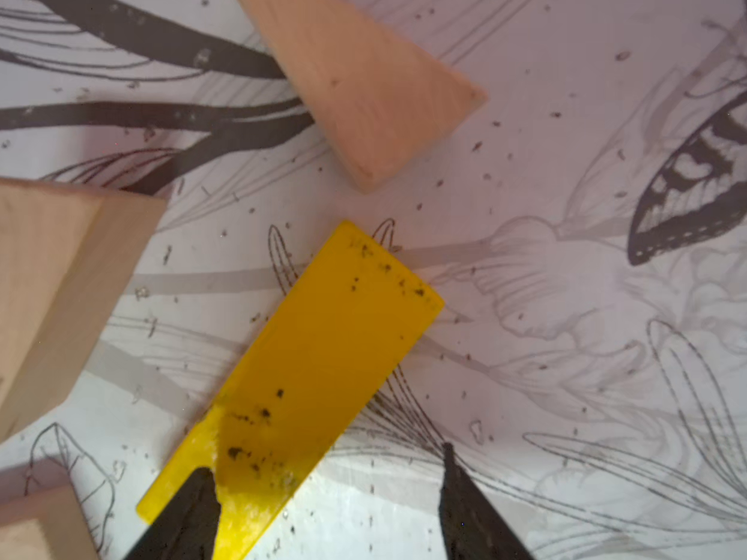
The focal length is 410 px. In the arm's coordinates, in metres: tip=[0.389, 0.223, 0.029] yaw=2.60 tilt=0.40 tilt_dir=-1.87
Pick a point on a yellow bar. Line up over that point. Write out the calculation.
Yellow bar: at (349, 322)
Going straight down, the gripper lands at: (336, 448)
Gap right in the image ≈ 0.005 m
Gap up in the image ≈ 0.037 m
Image right, in the arm's axes = (cos(yaw), sin(yaw)) = (cos(2.60), sin(2.60)) = (-0.857, 0.516)
Image up, in the arm's axes = (-sin(yaw), cos(yaw)) = (-0.516, -0.857)
Move = gap right × image right + gap up × image up = 0.005 × (-0.857, 0.516) + 0.037 × (-0.516, -0.857) = (-0.023, -0.029) m
Goal = tip + move = (0.389, 0.223) + (-0.023, -0.029) = (0.366, 0.194) m
Distance to move = √((-0.023)² + (-0.029)²) = 0.037 m
Lined up before moving (within 0.02 m)? 0.037 ≥ 0.02, so no
